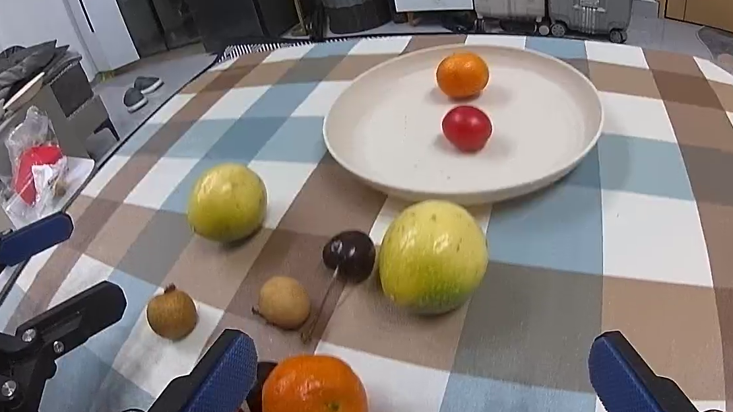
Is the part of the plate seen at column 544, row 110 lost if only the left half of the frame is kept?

yes

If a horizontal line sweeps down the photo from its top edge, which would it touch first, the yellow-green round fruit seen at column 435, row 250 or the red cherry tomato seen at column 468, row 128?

the red cherry tomato

